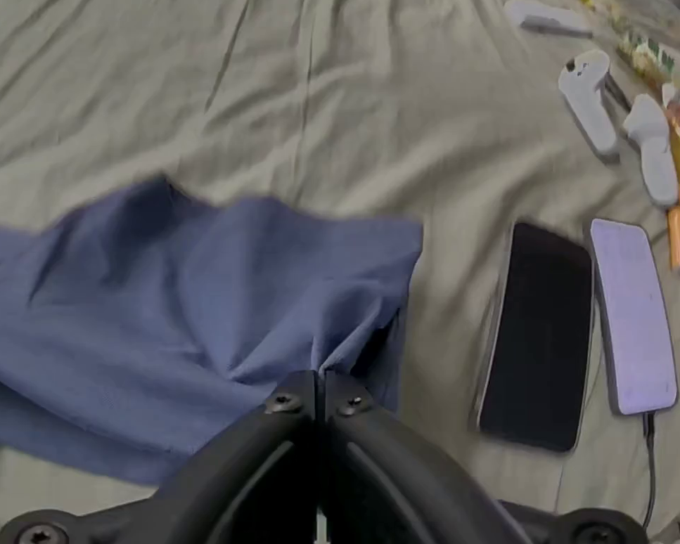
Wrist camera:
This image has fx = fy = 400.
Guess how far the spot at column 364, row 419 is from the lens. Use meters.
Close to 0.088 meters.
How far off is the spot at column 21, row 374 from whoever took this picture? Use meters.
Roughly 0.165 meters from the viewpoint.
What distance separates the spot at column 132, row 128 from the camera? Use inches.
About 10.4 inches.
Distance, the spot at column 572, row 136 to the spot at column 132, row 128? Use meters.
Approximately 0.404 meters.
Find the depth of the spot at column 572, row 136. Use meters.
Estimated at 0.343 meters.
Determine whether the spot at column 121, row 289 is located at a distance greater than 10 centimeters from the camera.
Yes
